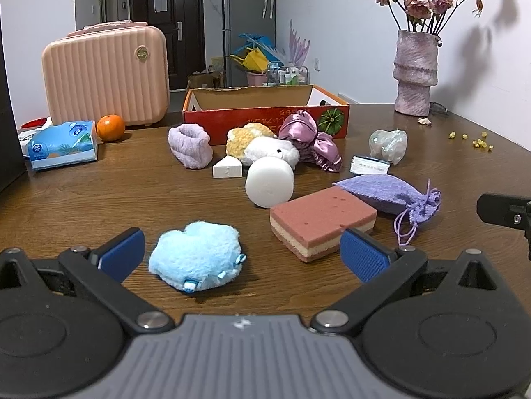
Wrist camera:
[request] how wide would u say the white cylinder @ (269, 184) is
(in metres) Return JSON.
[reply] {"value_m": 0.058}
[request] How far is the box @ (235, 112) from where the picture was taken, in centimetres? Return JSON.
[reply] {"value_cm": 56.9}
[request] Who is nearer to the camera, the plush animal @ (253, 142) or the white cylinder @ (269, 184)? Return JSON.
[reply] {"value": "white cylinder"}
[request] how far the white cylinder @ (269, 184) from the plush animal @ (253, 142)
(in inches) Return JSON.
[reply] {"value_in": 4.6}
